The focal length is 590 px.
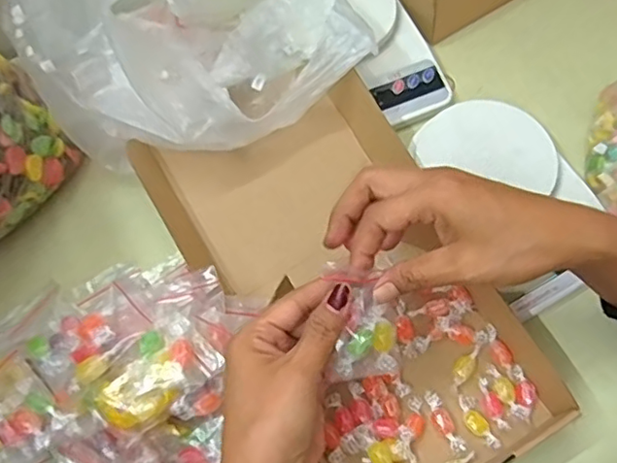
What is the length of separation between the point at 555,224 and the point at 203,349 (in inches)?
9.41

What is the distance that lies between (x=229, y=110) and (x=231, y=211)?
0.273 ft

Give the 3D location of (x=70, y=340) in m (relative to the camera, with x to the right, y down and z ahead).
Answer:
(-0.156, 0.074, 0.411)

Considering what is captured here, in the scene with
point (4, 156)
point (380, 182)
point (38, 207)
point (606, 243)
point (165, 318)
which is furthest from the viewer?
point (38, 207)

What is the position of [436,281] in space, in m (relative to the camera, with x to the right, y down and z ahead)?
(0.073, 0.028, 0.324)

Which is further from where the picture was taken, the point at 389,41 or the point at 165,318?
the point at 389,41

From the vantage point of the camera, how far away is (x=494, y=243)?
30.5 cm

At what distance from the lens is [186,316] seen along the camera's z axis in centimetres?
40.6

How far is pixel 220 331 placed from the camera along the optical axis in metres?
0.42

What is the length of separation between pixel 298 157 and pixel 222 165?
0.212ft

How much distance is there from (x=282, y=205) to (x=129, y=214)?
0.415ft

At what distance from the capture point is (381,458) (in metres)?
0.39

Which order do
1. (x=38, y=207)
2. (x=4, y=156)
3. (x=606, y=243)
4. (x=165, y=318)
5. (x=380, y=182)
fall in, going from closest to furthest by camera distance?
(x=606, y=243) → (x=380, y=182) → (x=165, y=318) → (x=4, y=156) → (x=38, y=207)

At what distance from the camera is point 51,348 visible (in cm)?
42.0

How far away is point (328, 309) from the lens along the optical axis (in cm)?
33.7

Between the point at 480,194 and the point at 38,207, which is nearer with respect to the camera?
the point at 480,194

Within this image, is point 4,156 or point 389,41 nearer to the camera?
point 4,156

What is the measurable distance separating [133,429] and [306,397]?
0.445ft

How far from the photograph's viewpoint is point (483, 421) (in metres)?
0.40

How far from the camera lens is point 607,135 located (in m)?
0.47

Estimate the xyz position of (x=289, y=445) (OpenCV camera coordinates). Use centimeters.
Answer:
(-1.0, 11.4, 30.8)

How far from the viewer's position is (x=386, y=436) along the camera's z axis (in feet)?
1.31

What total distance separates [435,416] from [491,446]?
0.04 metres
